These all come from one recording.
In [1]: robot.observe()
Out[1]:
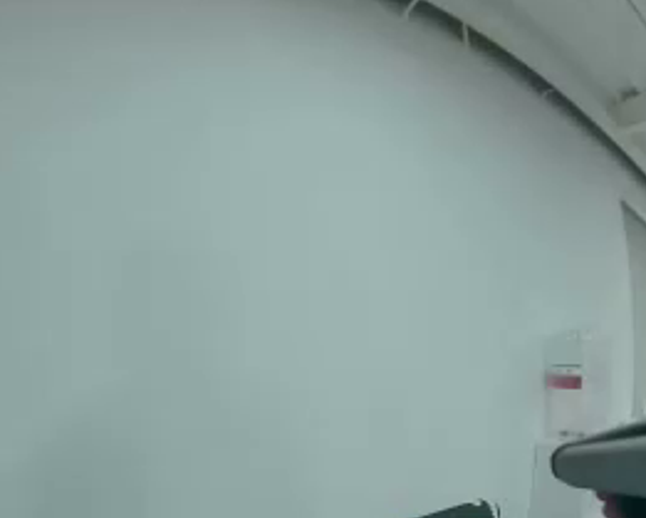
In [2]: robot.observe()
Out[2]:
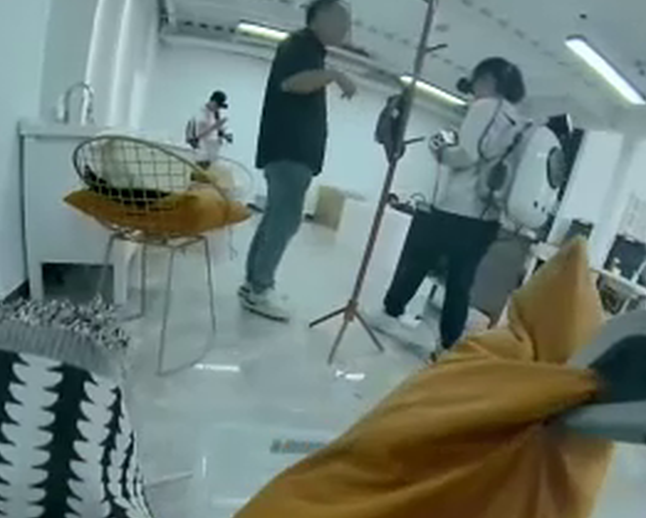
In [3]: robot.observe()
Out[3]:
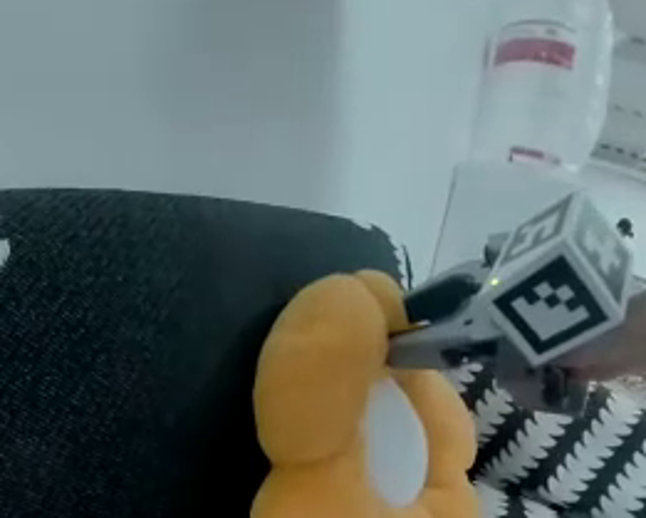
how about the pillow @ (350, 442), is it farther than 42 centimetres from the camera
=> no
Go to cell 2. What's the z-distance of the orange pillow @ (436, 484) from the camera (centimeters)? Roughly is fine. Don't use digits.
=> eighteen centimetres
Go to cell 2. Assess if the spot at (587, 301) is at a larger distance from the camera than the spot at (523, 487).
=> yes
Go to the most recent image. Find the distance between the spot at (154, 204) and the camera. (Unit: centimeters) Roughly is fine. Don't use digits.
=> twenty-three centimetres
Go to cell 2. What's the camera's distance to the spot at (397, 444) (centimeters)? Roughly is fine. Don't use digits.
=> nineteen centimetres
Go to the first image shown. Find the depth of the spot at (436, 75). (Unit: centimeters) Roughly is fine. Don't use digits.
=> one hundred seventy-one centimetres
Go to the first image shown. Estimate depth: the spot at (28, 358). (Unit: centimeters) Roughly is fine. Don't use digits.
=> seventy centimetres
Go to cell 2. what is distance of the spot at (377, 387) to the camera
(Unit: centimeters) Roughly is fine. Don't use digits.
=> one hundred fifty-eight centimetres
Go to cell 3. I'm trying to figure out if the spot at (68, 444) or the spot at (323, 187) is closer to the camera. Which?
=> the spot at (68, 444)
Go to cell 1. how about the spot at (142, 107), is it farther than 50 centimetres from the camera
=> yes
